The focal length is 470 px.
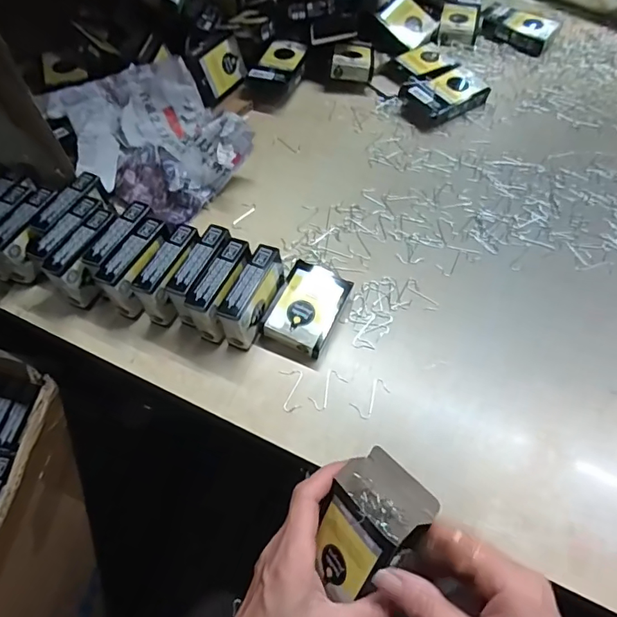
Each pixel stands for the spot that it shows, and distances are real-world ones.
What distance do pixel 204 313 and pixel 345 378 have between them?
12.6cm

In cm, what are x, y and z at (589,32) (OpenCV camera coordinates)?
(38.5, -37.9, 64.3)

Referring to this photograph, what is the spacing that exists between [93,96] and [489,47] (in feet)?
1.641

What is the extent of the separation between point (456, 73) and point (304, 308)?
1.221ft

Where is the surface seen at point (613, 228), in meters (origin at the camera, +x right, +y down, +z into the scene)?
(0.303, -0.080, 0.465)

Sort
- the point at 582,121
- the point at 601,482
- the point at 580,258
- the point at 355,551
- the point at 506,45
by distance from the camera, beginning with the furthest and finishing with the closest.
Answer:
the point at 506,45
the point at 582,121
the point at 580,258
the point at 601,482
the point at 355,551

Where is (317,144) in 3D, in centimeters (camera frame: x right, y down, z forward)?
(1.0, -18.7, 53.6)

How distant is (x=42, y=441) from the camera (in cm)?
42.1

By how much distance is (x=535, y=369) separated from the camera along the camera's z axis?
1.282ft

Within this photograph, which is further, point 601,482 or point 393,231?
point 393,231

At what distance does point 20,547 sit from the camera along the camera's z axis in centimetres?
40.4

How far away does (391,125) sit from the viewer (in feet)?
1.796

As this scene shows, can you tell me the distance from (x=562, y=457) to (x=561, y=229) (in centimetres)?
23.0

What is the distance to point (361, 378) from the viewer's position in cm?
38.6

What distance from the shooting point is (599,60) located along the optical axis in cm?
60.9

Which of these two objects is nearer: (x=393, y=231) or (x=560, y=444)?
(x=560, y=444)

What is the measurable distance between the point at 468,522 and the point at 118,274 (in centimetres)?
32.2

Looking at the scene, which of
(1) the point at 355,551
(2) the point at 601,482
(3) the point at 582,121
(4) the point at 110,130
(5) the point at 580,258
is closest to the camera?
(1) the point at 355,551

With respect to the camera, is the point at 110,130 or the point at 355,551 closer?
the point at 355,551

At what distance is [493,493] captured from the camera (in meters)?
0.338

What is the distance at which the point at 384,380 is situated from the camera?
385 millimetres

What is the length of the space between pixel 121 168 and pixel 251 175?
0.134 metres

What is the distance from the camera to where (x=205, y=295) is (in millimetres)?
364
